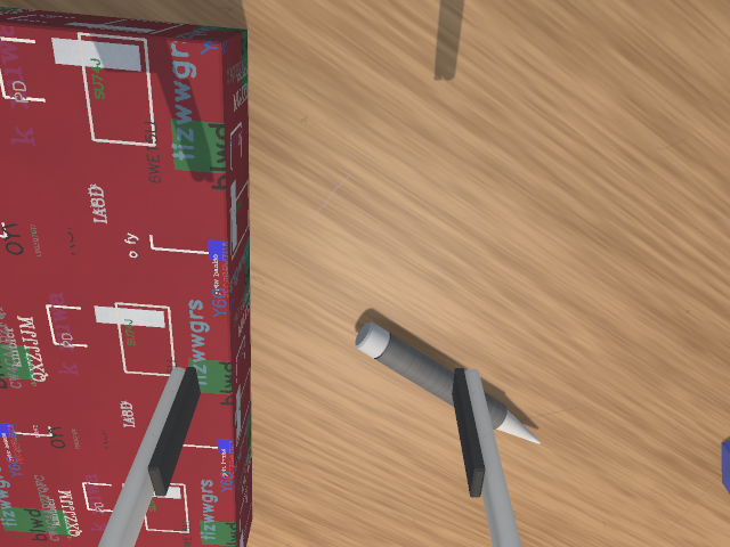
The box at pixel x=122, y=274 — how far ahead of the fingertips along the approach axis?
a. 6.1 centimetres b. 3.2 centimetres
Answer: a
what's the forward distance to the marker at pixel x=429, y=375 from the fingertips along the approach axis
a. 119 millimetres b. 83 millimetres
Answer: b
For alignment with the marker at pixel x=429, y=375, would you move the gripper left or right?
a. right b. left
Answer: a
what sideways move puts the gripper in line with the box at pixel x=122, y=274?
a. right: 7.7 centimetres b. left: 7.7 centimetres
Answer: b
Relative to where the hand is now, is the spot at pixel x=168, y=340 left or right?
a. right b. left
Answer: b
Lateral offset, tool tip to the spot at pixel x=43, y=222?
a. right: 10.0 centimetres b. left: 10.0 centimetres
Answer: b
